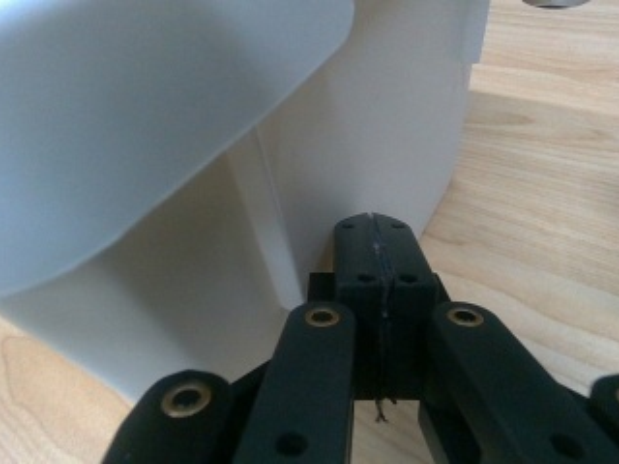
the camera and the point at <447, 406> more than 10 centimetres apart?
no

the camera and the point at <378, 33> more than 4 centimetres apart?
yes

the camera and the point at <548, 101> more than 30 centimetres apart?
no

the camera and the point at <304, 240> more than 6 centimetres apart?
yes

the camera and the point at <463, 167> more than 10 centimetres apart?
yes

